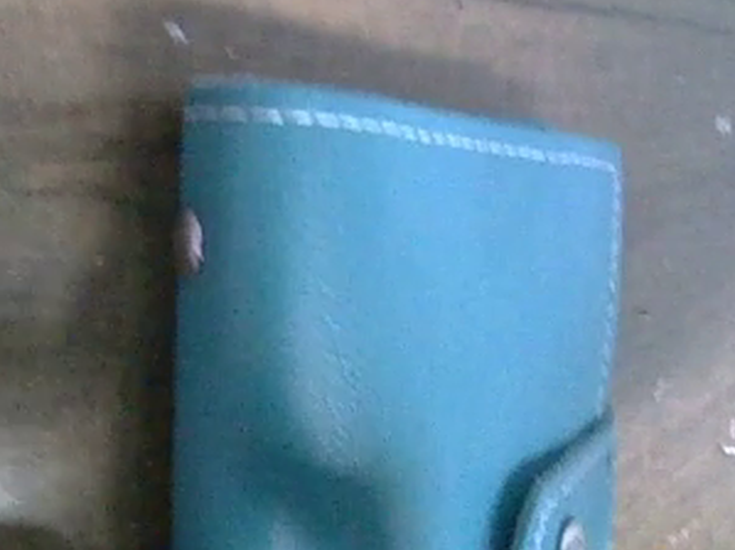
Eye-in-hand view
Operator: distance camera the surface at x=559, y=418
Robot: Around 12.6 cm
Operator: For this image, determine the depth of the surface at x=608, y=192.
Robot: Around 13.3 cm
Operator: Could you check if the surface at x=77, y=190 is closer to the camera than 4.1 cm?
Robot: No
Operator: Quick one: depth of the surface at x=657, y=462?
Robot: Around 20.6 cm
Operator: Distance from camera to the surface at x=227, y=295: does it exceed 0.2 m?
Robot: No
